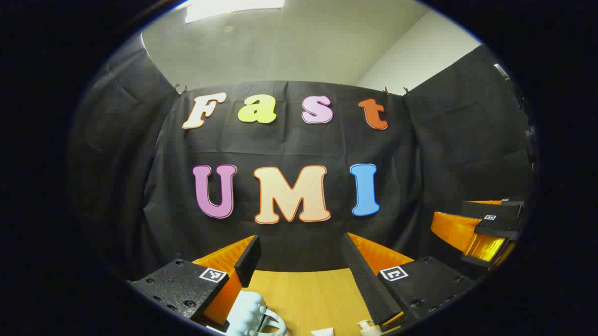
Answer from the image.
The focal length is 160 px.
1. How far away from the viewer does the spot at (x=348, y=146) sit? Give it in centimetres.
77.4cm.
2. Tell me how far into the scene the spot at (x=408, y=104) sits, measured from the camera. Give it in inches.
32.1in.
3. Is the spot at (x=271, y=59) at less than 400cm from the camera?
Yes.
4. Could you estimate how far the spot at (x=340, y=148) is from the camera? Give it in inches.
29.7in.
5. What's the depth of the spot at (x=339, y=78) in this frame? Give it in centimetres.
207.4cm.
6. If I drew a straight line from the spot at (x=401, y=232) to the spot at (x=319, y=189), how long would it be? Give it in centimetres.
54.3cm.
